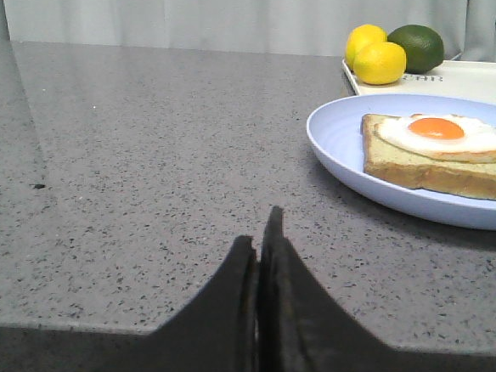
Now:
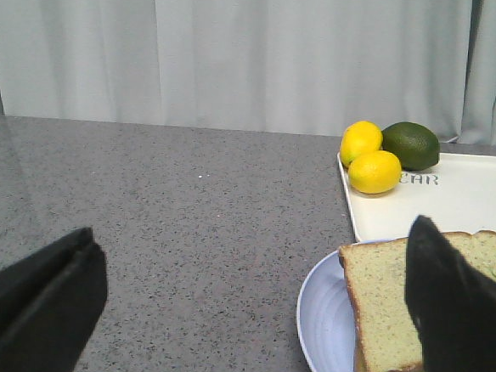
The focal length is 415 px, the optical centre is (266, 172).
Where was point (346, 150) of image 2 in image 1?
[351, 49]
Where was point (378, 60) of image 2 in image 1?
out of view
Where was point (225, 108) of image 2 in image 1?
[229, 28]
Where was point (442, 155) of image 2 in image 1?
[446, 61]
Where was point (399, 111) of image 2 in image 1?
hidden
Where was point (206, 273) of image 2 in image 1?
[215, 126]
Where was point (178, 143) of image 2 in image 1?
[183, 58]
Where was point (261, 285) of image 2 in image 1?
[269, 133]
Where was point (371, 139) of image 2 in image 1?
[376, 37]
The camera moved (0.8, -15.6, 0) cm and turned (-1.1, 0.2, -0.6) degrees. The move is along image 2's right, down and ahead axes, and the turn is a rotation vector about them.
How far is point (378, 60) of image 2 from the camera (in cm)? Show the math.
In image 1: out of view, so can't triangulate
Depth ≈ 68.4 cm
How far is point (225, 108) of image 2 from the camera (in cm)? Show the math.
In image 1: (229, 28)
Lens distortion: small
Without the rotation = (229, 28) rotated by (1.1, -0.2, 0.6) degrees = (229, 19)
Disparity in y = 19 − 108 = -89 px
Pixels from centre = 19 − 172 = -153 px
Depth = (focal length × move down − pixels from centre × move ahead) / disparity = (415 × (-15.6) − (-153) × 0) / (-89) = (-6474 − 0) / (-89) = -6474 / (-89) = 72.7 cm
